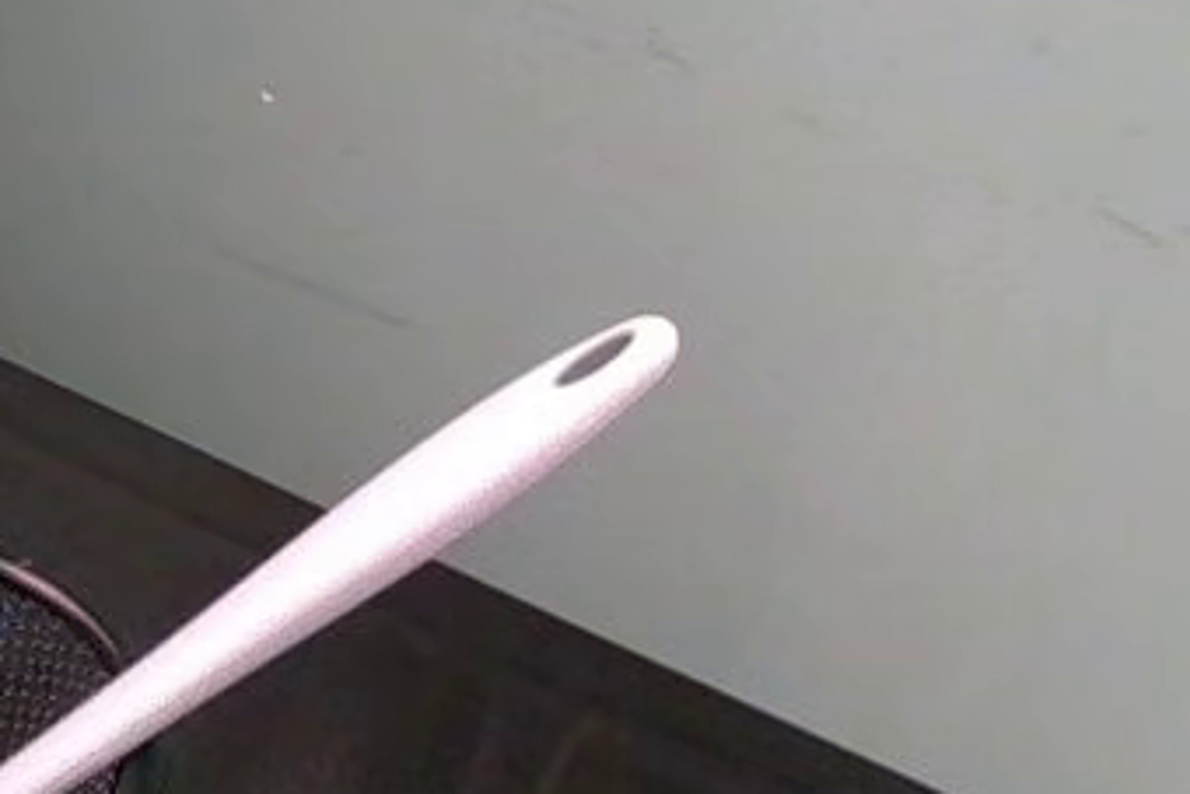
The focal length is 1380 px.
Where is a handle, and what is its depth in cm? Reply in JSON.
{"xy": [544, 417], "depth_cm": 17.8}
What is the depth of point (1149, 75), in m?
0.61
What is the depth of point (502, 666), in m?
0.41
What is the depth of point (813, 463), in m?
0.72
